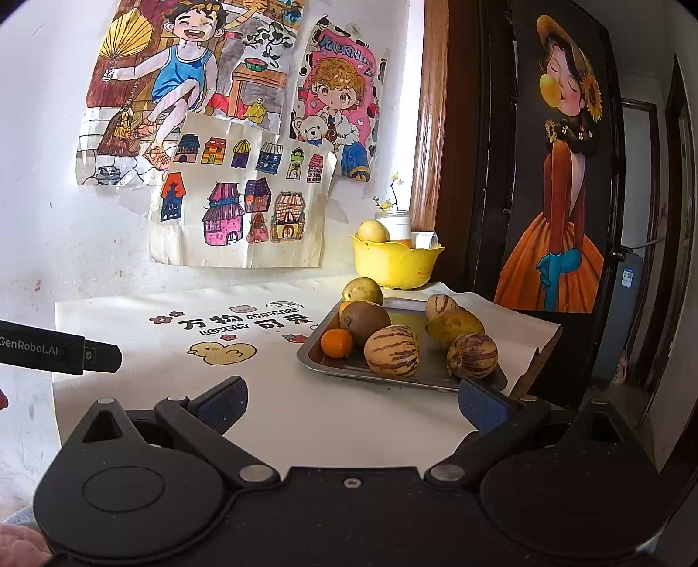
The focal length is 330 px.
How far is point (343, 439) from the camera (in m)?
0.210
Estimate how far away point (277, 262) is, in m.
0.634
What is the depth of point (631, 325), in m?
1.442
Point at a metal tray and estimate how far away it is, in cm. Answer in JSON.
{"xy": [405, 312], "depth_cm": 53.3}
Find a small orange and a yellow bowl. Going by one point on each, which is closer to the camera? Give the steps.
Small orange: at (335, 343), depth ~ 33.3 cm
Yellow bowl: at (396, 266), depth ~ 65.2 cm
Depths: 33.3 < 65.2
Answer: small orange
